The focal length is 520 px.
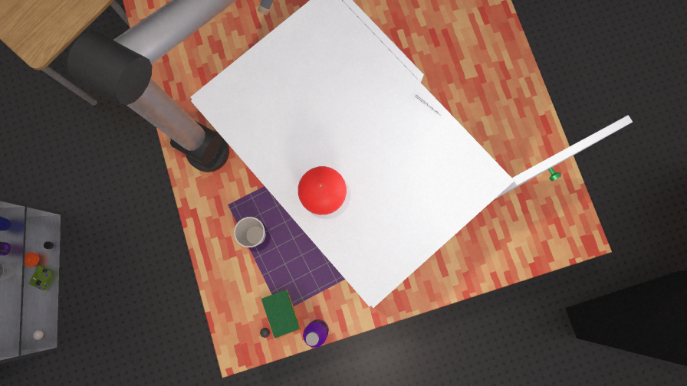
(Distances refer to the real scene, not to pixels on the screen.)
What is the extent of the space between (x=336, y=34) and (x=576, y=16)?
6.773ft

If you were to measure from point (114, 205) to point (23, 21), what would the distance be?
2.761ft

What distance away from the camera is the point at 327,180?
0.818m

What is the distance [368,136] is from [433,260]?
0.686 meters

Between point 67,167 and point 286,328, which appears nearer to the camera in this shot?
point 286,328

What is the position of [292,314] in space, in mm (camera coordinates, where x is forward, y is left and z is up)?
(1438, 140, -333)

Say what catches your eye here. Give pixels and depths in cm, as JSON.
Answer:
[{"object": "cup", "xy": [249, 232], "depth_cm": 150.3}, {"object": "sponge", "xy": [281, 313], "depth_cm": 143.9}, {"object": "bottle", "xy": [316, 333], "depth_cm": 124.5}]

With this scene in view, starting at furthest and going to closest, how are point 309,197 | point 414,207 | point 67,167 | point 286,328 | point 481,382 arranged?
point 67,167, point 481,382, point 286,328, point 414,207, point 309,197

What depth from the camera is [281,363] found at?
2300 millimetres

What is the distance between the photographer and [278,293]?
1.448 m

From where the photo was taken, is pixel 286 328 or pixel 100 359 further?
pixel 100 359

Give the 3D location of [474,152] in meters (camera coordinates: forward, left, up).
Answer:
(0.896, -0.223, 0.069)

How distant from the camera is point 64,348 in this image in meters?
2.321

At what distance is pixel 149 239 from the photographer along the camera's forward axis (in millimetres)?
2397

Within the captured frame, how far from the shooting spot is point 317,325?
131.5cm

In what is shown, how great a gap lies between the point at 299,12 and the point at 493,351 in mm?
1848

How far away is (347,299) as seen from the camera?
4.833 feet

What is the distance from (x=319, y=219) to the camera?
880mm
